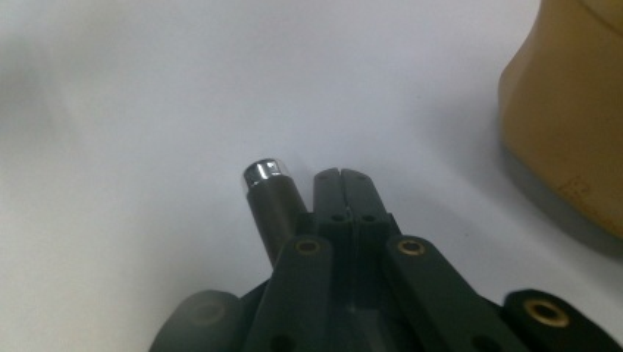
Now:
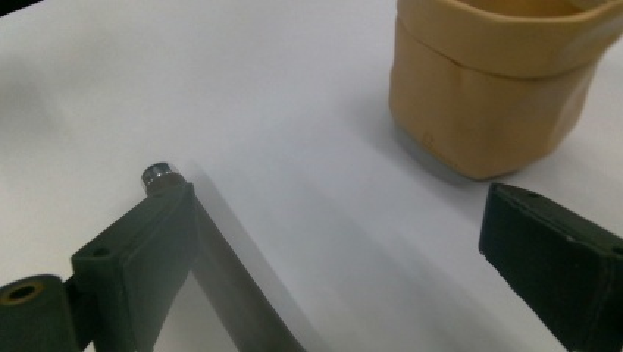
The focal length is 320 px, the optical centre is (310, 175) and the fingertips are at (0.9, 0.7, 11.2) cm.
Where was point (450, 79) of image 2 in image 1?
out of view
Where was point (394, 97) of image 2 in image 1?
[515, 115]
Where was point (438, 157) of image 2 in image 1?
[586, 213]
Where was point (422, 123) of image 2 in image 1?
[570, 165]
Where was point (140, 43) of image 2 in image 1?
[157, 20]
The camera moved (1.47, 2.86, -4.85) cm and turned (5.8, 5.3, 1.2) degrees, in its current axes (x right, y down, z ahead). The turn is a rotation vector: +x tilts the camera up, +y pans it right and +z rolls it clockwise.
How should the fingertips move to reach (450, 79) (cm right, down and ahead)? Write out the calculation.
Same point in image 1: out of view, so can't triangulate
Depth: about 11.9 cm
Right of the camera = (x - centre x) * depth / focal length = (450 - 310) * 11.9 / 320 = 5.2 cm
Down from the camera = (y - centre y) * depth / focal length = (79 - 175) * 11.9 / 320 = -3.6 cm
From the fingertips = (right, down, depth) - fingertips = (5.2, -3.6, 11.9) - (0.9, 0.7, 11.2) = (4.3, -4.3, 0.7) cm
Between the fingers? no
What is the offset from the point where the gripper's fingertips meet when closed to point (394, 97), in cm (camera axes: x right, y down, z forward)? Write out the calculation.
Same point in image 1: (515, 115)
Lens distortion: small
Without the rotation = (515, 115) rotated by (-5.8, -5.3, -1.2) degrees = (472, 147)
Shift in x = 472 - 394 = 78 px
Pixels from centre = 472 - 310 = 162 px
Depth = (focal length * move right - pixels from centre * move ahead) / shift = (320 * 1.47 - 162 * (-4.85)) / 78 = (470.4 - (-785.7)) / 78 = 1256.1 / 78 = 16.1 cm
Right of the camera = (x - centre x) * depth / focal length = (394 - 310) * 16.1 / 320 = 4.2 cm
Down from the camera = (y - centre y) * depth / focal length = (97 - 175) * 16.1 / 320 = -3.9 cm
From the fingertips = (right, down, depth) - fingertips = (4.2, -3.9, 16.1) - (0.9, 0.7, 11.2) = (3.3, -4.6, 4.9) cm
Between the fingers? no
